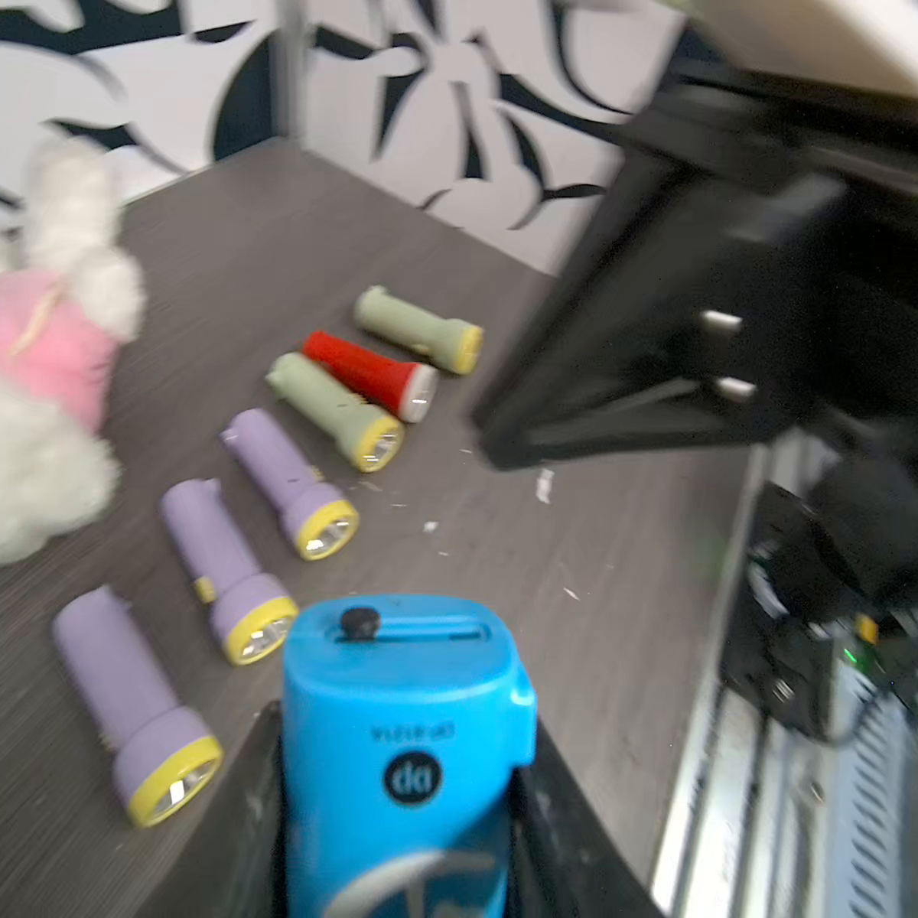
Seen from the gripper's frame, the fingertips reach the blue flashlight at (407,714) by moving 0 in to the right, 1 in up and 1 in back.
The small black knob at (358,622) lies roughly 1 in from the fingertips.
